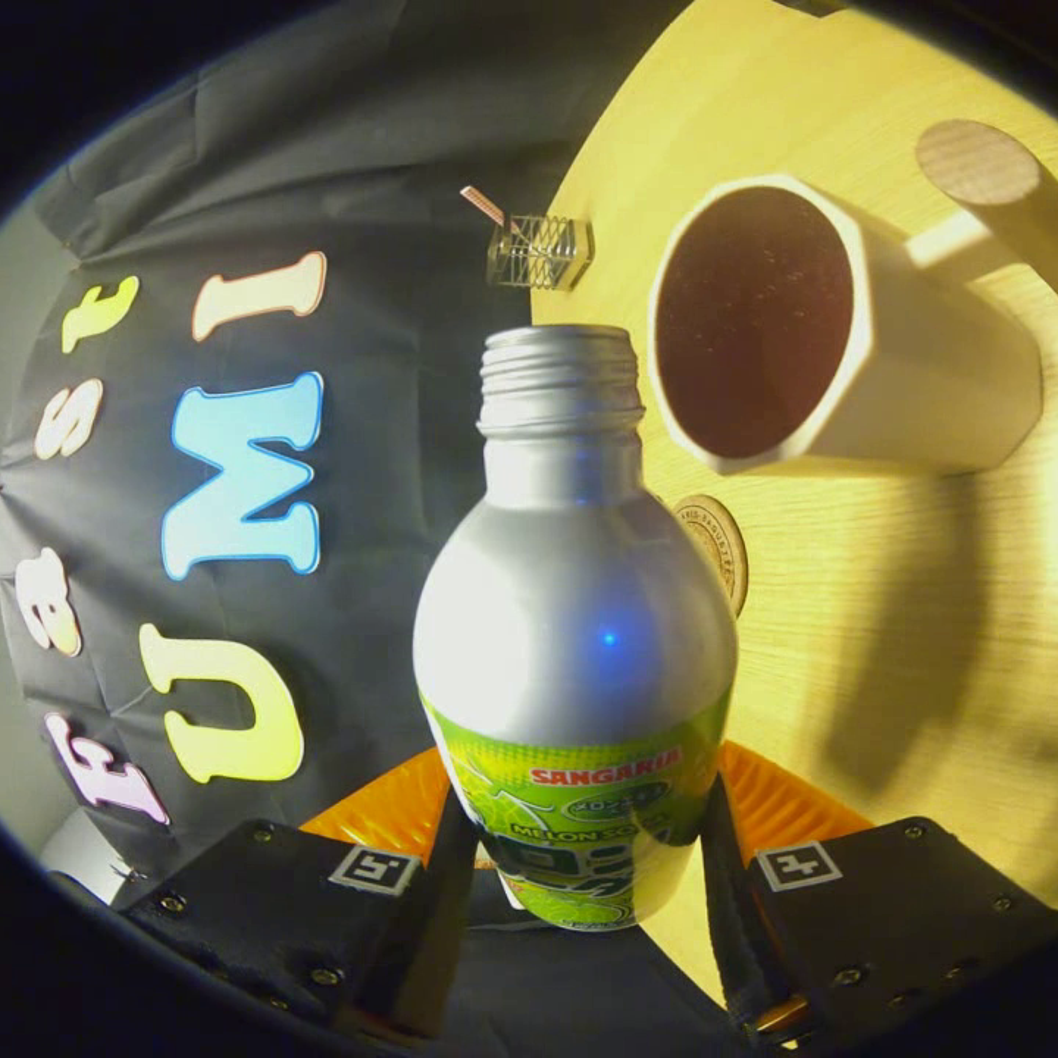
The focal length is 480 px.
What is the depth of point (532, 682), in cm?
7.2
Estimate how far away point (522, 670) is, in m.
0.072
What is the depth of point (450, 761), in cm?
8.9
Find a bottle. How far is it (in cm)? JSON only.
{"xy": [572, 626], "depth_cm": 7.2}
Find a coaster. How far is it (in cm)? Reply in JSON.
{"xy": [710, 523], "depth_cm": 29.8}
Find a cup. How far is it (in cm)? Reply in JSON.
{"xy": [866, 387], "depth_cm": 7.1}
